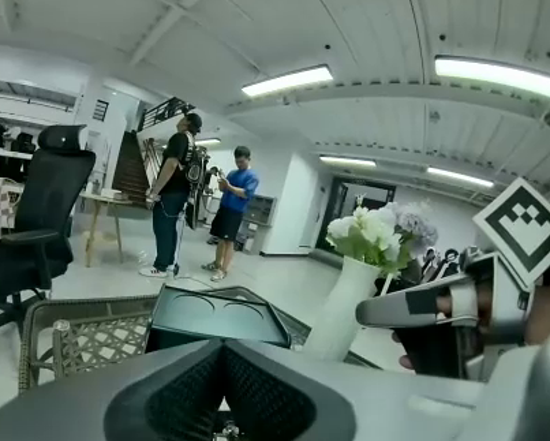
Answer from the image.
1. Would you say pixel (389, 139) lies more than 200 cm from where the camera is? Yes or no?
Yes.
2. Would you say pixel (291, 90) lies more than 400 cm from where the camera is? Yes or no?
No.
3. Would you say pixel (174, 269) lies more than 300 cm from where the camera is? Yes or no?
No.
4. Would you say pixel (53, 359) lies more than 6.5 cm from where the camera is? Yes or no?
Yes.
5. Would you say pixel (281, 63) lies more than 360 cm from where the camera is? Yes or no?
No.
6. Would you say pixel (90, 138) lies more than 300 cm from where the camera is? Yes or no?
Yes.
